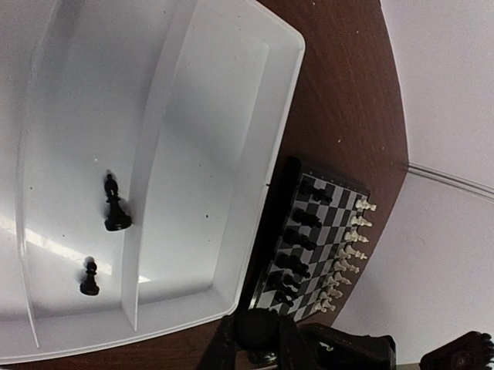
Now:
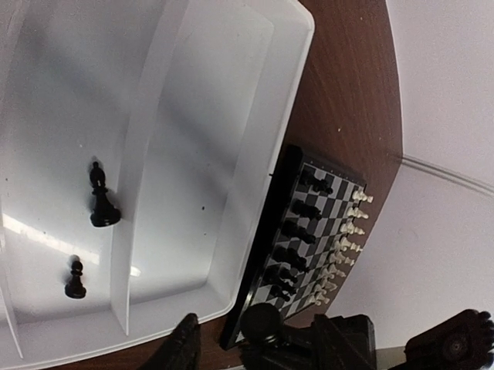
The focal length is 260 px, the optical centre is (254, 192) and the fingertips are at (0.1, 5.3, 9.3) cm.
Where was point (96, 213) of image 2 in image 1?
[110, 219]
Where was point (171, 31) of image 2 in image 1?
[172, 61]
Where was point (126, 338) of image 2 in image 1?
[135, 333]
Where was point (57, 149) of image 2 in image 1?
[75, 162]
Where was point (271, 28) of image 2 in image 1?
[266, 50]
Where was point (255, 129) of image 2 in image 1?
[253, 143]
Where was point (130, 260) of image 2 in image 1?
[139, 262]
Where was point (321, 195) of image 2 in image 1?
[322, 204]
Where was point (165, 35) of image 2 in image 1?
[167, 63]
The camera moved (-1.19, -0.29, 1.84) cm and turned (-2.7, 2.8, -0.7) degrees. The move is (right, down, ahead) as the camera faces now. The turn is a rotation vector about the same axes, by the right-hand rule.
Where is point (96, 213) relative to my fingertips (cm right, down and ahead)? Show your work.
Same point in image 1: (110, 219)
Lens distortion: too large to triangulate
Depth ≈ 13.2 cm
Right of the camera ≈ -9.1 cm
Down from the camera ≈ 1.2 cm
Offset = (right, down, depth) − fingertips = (-9.1, 1.2, 13.2) − (0.1, 5.3, 9.3) = (-9.2, -4.1, 3.9) cm
Between the fingers? no
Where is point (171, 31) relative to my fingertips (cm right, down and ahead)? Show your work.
Same point in image 1: (172, 61)
Lens distortion: too large to triangulate
Depth ≈ 12.2 cm
Right of the camera ≈ -4.6 cm
Down from the camera ≈ -9.0 cm
Offset = (right, down, depth) − fingertips = (-4.6, -9.0, 12.2) − (0.1, 5.3, 9.3) = (-4.7, -14.3, 2.9) cm
Between the fingers? no
